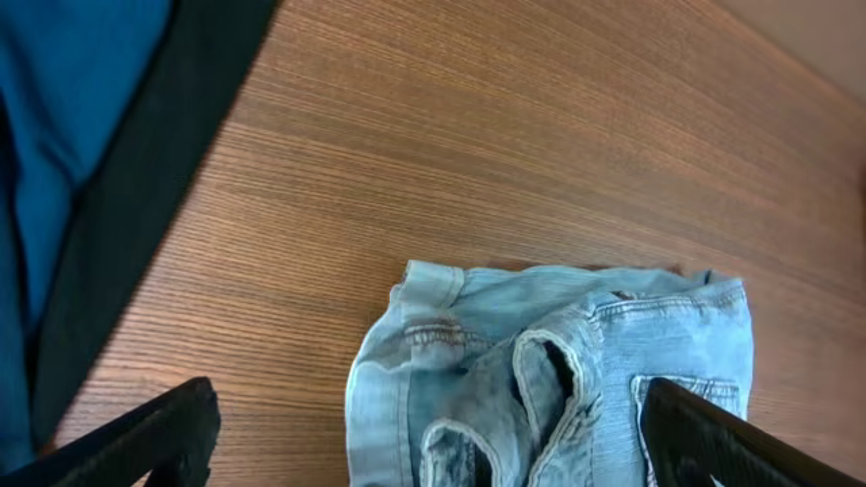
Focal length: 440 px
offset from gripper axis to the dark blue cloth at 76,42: Left: 15 centimeters, up: 7 centimeters
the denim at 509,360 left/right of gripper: Right
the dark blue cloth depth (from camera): 18 centimeters
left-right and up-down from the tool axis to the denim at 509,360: Right: 4 centimeters, down: 6 centimeters
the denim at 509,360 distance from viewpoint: 20 centimeters
